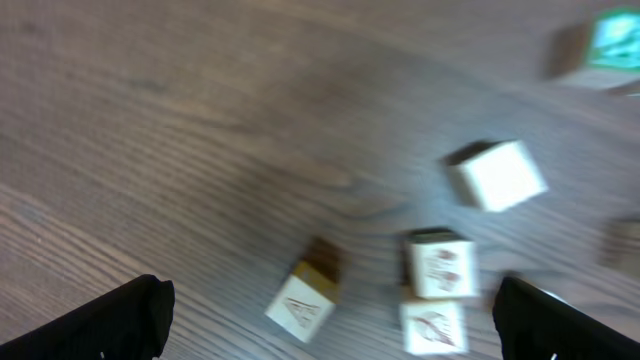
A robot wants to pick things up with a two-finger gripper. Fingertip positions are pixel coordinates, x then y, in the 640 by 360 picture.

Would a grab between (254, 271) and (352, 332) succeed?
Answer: Yes

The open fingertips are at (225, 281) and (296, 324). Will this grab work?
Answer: No

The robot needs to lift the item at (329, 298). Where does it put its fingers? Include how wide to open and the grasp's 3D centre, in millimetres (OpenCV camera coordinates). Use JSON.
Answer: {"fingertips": [[274, 270], [339, 318]], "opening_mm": 52, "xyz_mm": [-9, 74, 212]}

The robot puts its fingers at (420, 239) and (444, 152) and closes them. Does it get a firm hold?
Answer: No

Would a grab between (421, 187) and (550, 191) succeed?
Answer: Yes

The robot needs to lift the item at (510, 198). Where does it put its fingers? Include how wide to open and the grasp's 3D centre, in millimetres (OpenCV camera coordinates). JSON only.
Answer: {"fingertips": [[444, 195], [525, 156]], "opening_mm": 53, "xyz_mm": [100, -3, 197]}

